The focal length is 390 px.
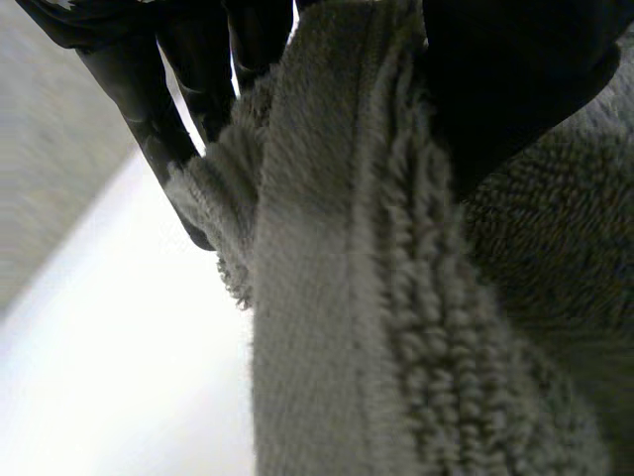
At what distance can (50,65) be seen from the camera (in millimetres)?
509

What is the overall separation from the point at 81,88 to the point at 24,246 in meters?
0.242

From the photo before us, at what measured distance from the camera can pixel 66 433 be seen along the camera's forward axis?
26.0 centimetres

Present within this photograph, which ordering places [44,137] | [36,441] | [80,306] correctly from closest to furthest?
[36,441], [80,306], [44,137]

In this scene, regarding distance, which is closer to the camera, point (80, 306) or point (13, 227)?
point (80, 306)

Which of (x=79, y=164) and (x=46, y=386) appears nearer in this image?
(x=46, y=386)

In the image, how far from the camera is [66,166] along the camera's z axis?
0.555m

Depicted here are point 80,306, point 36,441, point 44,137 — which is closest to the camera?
point 36,441

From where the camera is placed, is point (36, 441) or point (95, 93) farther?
point (95, 93)

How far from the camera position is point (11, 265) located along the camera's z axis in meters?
0.559

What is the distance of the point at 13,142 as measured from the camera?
0.515 meters

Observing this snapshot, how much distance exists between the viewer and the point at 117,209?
0.468m

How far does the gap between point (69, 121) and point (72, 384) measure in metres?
0.406

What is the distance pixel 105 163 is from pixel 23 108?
0.116 m

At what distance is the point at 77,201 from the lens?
0.578 metres

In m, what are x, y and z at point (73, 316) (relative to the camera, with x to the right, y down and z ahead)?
(-0.231, 0.071, 0.365)

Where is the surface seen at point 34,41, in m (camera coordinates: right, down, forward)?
(-0.363, -0.256, 0.493)

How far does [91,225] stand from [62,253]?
0.070 metres

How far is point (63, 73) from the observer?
51.9 centimetres

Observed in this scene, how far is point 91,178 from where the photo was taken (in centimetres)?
57.7

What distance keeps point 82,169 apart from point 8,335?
0.244 m

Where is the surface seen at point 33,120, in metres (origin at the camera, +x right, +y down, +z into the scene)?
(-0.383, -0.163, 0.518)

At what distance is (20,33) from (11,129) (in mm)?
120
